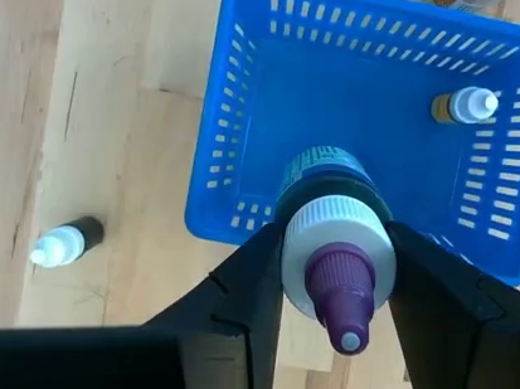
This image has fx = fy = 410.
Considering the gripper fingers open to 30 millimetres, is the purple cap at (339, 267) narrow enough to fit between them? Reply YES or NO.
YES
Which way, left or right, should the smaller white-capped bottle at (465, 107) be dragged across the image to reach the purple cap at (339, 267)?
left
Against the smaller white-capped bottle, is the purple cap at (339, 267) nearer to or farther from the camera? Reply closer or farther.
closer
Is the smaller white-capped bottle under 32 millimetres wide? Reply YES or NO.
YES
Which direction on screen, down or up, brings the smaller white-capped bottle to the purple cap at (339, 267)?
down
